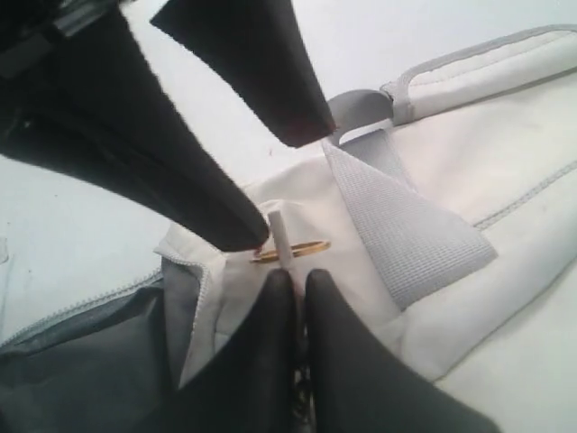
Let me know the depth of pixel (388,23). Give it in m. Digits only. 0.347
dist pixel (86,272) to pixel (388,23) in m? Digits only. 0.284
Depth estimate for pixel (241,377), please. Give it in m. Digits only. 0.071
camera distance: pixel (205,93) less than pixel (86,272)? True or false? False
Measure pixel (46,187) to pixel (205,93), straight line. Give it in m. Digits only. 0.134
